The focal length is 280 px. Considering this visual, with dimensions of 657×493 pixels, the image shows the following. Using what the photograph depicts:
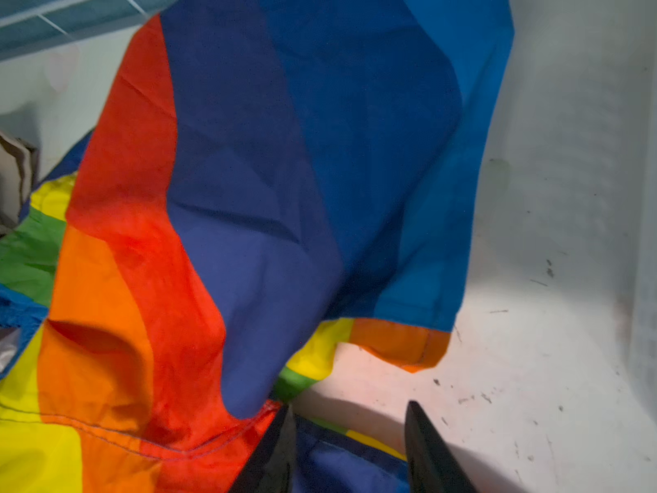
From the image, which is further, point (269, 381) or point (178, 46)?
point (178, 46)

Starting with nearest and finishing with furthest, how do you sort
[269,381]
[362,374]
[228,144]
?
[269,381] < [228,144] < [362,374]

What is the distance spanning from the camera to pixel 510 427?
142mm

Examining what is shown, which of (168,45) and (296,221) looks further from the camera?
(168,45)

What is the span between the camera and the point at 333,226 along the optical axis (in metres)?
0.12

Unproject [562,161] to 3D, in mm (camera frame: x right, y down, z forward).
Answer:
(132, -45, 149)

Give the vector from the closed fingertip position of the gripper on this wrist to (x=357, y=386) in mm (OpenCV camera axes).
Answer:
(14, 30, 80)

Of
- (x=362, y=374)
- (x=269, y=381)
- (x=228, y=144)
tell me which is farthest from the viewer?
(x=362, y=374)

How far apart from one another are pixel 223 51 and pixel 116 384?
18.5cm

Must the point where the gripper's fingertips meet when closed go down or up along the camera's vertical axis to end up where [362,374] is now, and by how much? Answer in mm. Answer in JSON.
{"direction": "down", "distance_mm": 23}

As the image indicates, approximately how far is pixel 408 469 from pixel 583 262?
0.14 m

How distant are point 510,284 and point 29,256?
362 millimetres

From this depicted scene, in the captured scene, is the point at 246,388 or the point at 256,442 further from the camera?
the point at 256,442

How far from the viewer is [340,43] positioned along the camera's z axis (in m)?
0.14

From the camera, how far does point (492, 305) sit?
152 millimetres

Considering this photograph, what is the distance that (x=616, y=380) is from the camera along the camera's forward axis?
129 mm

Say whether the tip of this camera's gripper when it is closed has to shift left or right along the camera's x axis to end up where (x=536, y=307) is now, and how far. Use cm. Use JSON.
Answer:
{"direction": "right", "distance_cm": 11.0}

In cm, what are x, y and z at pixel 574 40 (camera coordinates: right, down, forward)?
(14.2, -11.1, 15.5)

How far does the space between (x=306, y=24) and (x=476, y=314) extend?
0.17m

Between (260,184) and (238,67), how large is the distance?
0.221 feet

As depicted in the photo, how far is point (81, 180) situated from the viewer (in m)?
0.17

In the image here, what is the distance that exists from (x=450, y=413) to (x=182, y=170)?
194mm

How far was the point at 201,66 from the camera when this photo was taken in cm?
16.0

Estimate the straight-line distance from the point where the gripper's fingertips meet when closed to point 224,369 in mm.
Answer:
66

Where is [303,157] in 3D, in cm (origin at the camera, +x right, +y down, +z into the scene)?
(-1.2, -3.9, 13.5)

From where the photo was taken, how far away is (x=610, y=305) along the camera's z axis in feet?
0.44

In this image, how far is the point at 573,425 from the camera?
0.436 feet
